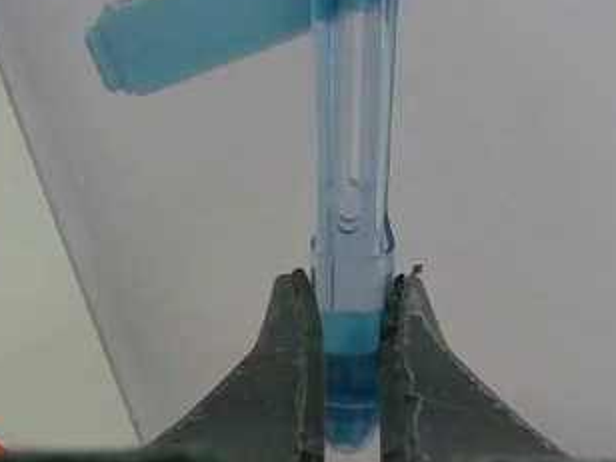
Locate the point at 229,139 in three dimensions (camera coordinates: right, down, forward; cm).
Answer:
(-6.5, -7.8, 73.0)

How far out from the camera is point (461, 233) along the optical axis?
26.46 inches

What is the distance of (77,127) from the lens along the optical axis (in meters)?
0.775

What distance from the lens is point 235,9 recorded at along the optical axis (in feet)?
0.390

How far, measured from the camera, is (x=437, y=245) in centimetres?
67.9

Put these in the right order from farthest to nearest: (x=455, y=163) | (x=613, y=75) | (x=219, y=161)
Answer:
(x=219, y=161) > (x=455, y=163) > (x=613, y=75)

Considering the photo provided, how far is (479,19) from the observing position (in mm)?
658

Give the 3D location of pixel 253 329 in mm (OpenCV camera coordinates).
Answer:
(-44, 81, 732)

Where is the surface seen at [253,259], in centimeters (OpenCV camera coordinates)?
(-4.4, 2.3, 72.8)

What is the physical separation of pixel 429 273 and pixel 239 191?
6.83 inches

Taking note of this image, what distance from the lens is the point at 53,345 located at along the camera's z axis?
679mm

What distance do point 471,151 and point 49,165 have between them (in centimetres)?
37.0

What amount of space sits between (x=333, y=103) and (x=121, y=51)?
1.26 inches

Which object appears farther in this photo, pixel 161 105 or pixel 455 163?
pixel 161 105

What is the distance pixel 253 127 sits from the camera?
28.44 inches

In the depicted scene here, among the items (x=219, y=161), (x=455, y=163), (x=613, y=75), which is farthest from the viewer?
(x=219, y=161)

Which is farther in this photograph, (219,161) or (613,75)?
(219,161)

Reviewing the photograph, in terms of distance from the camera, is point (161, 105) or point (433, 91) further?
point (161, 105)

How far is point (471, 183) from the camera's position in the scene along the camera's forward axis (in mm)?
668

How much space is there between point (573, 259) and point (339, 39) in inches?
22.43

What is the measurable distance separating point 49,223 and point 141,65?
64.3 cm

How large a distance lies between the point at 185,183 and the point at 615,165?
0.352m

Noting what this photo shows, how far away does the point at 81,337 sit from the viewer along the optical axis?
71.8 centimetres
